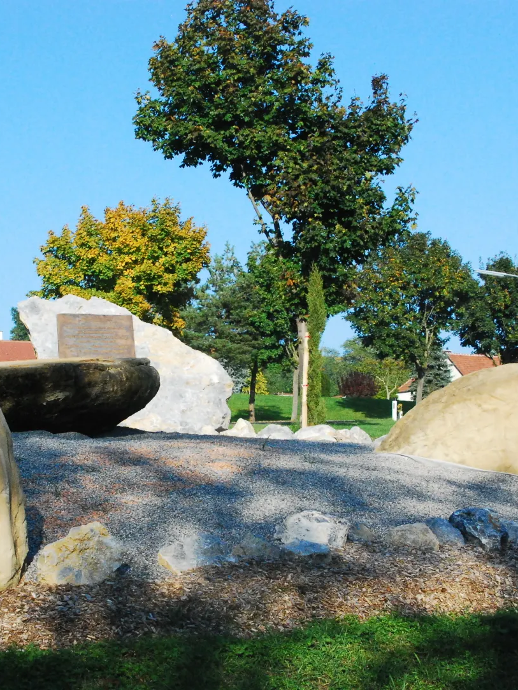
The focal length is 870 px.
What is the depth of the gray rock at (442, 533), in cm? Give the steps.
Edges: (425, 521), (465, 543)
Real size ≈ 33.4 cm
Size in the image = √((465 − 425)² + (543 − 521)²) = 46 px
Depth = focal length × real size ÷ size in the image = 870 × 33.4 ÷ 46 = 631.7 cm
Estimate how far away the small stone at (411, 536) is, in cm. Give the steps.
Edges: (384, 540), (438, 540)
Real size ≈ 38.6 cm
Size in the image = 438 − 384 = 54 px
Depth = focal length × real size ÷ size in the image = 870 × 38.6 ÷ 54 = 621.9 cm
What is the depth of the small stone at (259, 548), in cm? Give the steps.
Edges: (232, 550), (281, 551)
Real size ≈ 32.5 cm
Size in the image = √((281 − 232)² + (551 − 550)²) = 49 px
Depth = focal length × real size ÷ size in the image = 870 × 32.5 ÷ 49 = 577.0 cm
